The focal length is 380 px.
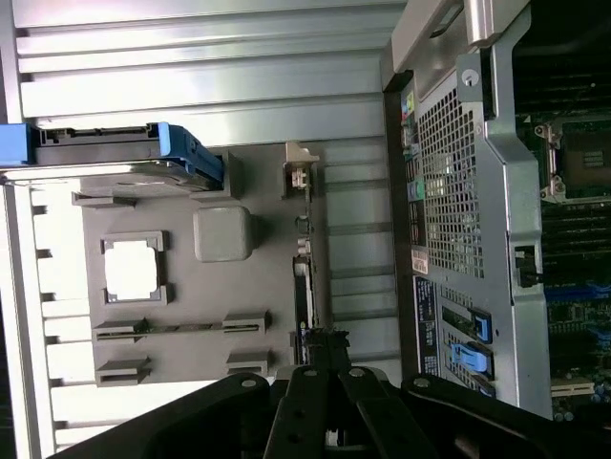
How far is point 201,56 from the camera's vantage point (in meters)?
0.340

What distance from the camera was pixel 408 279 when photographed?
13.02 inches

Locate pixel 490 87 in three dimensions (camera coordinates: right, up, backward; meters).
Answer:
(0.096, 0.076, -0.193)

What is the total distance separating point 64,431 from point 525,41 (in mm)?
536

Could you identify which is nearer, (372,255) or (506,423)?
(506,423)

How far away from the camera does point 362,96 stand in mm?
340

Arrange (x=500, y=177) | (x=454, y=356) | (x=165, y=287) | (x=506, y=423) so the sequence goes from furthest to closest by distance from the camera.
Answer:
(x=165, y=287) → (x=454, y=356) → (x=500, y=177) → (x=506, y=423)

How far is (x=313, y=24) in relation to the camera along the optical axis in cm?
33.8

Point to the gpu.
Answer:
(303, 288)

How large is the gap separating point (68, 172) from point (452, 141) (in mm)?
220

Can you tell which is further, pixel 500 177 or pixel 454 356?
pixel 454 356

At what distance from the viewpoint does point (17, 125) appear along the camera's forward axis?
18.3cm

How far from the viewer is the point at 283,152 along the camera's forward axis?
0.338 metres

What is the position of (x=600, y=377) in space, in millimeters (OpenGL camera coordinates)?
(265, -128, -332)

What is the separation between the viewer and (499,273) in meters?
0.188

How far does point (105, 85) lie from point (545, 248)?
0.422 meters

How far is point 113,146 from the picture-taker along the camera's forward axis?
0.616 feet

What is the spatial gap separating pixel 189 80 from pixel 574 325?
41.1 centimetres

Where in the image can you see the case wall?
[458, 220]
